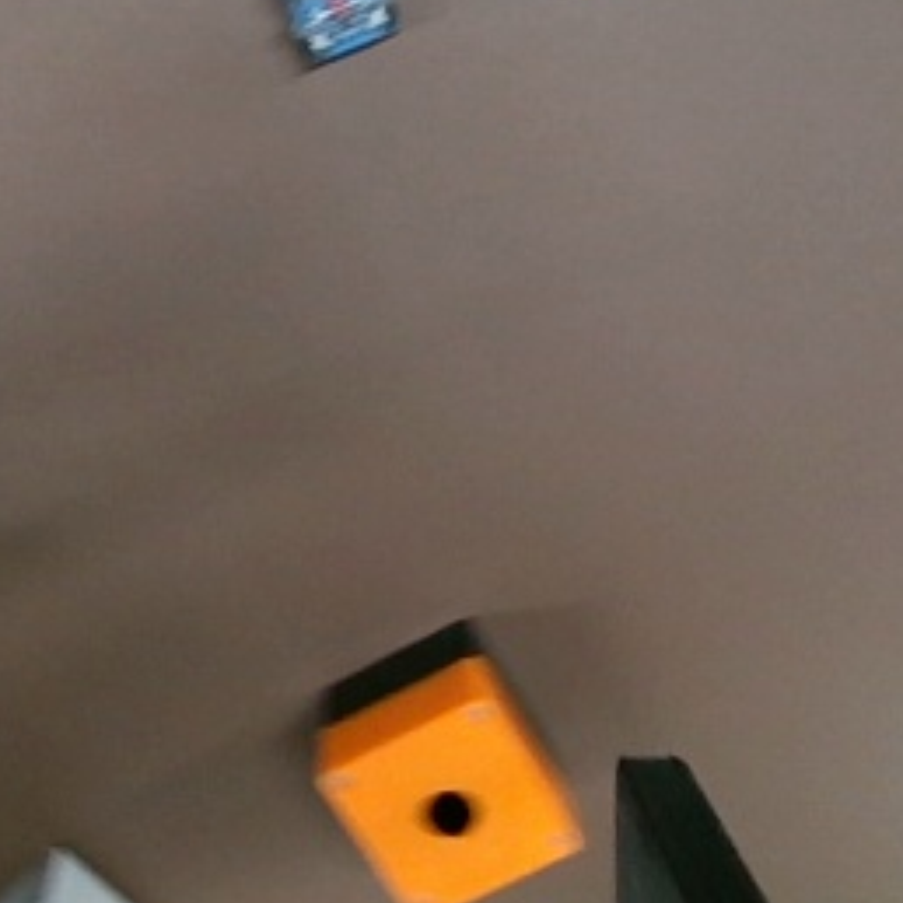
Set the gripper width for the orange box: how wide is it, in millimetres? 81
